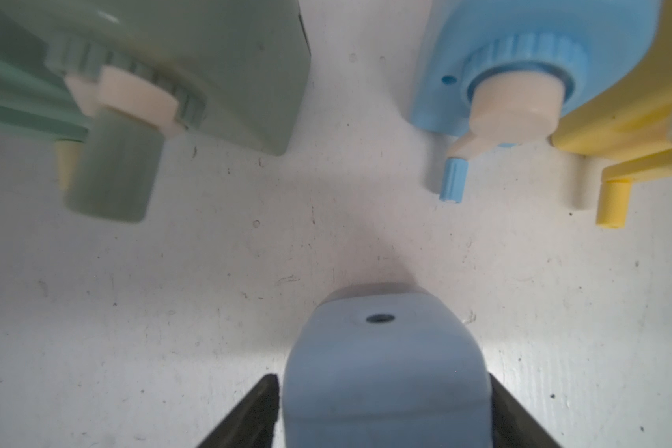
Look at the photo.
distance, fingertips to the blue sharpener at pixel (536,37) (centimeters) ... 11.1
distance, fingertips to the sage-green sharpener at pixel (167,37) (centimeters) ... 10.7
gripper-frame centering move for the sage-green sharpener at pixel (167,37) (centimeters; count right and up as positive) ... (-4.5, 9.7)
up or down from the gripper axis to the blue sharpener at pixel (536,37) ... up
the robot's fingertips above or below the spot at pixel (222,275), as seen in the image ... below
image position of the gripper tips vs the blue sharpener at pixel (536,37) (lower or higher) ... lower
